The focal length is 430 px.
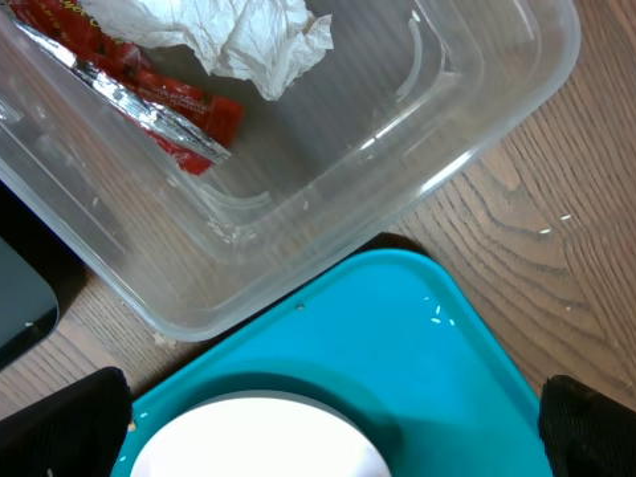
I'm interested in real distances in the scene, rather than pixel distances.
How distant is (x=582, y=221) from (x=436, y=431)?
17.7 centimetres

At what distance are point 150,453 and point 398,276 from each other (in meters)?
0.201

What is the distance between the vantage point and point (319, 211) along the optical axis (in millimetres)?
260

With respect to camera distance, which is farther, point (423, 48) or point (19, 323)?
point (19, 323)

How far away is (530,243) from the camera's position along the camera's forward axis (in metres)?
0.267

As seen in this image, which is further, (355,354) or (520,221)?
(355,354)

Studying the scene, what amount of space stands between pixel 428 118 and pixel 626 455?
20.5cm

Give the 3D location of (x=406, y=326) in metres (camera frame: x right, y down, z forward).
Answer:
(0.059, 0.058, 0.283)

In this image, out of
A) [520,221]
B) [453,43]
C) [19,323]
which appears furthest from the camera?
[19,323]

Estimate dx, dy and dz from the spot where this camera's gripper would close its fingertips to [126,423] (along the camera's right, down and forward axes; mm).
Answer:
(-46, 7, 3)

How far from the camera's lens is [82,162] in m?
0.253

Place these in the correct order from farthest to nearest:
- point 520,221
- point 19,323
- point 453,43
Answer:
point 19,323 → point 520,221 → point 453,43

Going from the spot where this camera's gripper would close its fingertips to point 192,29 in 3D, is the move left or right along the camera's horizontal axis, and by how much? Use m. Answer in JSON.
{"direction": "left", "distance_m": 0.061}

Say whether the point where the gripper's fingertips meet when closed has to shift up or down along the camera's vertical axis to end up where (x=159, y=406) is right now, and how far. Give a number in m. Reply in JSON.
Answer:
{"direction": "down", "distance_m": 0.081}

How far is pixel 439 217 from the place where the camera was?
0.262 metres

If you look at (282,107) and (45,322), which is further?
(45,322)

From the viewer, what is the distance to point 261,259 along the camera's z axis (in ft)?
0.887

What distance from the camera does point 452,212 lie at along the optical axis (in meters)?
0.261

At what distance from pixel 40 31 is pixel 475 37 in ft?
0.702

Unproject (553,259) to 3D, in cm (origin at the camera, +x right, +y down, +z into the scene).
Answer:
(15.2, 1.3, 27.0)

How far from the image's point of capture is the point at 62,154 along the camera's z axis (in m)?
0.251

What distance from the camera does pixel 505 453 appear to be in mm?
314

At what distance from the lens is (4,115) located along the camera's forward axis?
24.5 cm

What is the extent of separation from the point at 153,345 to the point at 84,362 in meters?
0.050

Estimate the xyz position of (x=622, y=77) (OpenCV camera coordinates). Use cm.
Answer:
(17.4, -9.2, 23.6)

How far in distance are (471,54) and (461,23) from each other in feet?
0.056

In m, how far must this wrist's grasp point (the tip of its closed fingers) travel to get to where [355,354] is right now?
0.200
